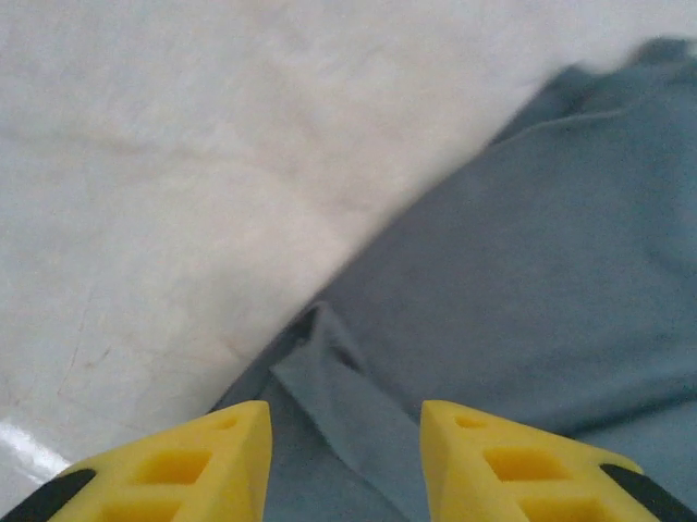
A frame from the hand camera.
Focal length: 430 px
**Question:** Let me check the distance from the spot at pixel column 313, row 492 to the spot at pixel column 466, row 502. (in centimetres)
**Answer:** 13.7 cm

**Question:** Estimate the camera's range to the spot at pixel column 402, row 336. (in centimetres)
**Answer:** 20.0 cm

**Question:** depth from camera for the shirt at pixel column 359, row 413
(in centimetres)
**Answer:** 19.0 cm

